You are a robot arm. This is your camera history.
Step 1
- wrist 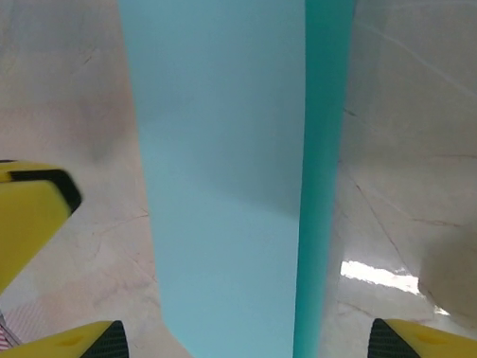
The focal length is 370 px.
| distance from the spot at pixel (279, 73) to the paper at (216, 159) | 4.2 cm. |
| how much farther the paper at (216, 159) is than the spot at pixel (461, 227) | 5.2 cm. |
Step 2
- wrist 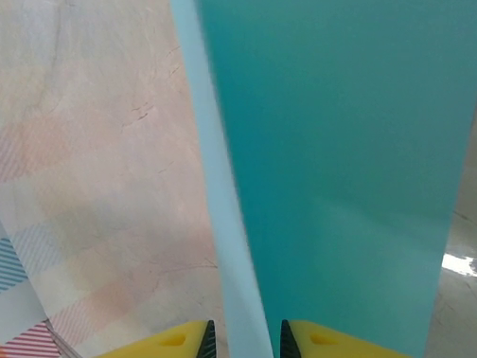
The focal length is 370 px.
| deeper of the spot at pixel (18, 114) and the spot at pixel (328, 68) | The spot at pixel (18, 114). |
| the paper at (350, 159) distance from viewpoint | 10.6 cm. |
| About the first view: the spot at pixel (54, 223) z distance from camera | 12.3 cm. |
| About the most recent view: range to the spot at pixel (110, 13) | 16.4 cm. |
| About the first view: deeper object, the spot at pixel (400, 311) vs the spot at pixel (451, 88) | The spot at pixel (400, 311). |
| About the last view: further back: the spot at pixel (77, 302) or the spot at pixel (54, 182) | The spot at pixel (77, 302). |
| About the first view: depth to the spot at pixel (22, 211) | 11.4 cm. |
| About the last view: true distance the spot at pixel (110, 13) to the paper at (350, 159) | 12.4 cm. |
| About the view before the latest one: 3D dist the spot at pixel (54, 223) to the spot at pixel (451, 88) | 12.0 cm. |
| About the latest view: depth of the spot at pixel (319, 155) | 11.3 cm. |
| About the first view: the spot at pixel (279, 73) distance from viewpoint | 10.9 cm. |
